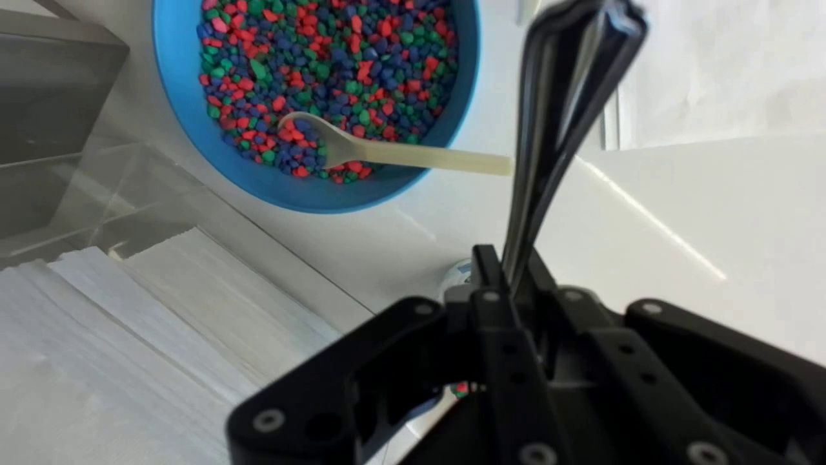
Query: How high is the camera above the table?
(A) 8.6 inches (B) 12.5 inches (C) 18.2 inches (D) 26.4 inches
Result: (B) 12.5 inches
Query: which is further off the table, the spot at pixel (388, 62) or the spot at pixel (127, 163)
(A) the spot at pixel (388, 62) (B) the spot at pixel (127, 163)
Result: (A) the spot at pixel (388, 62)
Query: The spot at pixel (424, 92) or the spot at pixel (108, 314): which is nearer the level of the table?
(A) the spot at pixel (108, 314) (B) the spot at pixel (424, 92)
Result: (B) the spot at pixel (424, 92)
